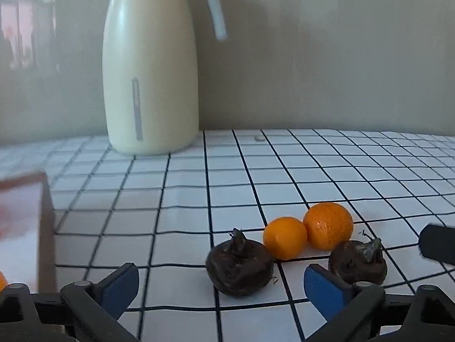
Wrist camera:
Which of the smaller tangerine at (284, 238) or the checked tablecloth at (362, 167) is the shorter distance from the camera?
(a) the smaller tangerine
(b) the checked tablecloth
(a) the smaller tangerine
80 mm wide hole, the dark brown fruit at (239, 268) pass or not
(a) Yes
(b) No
(a) Yes
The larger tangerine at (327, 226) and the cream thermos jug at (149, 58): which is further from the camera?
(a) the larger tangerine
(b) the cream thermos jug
(b) the cream thermos jug
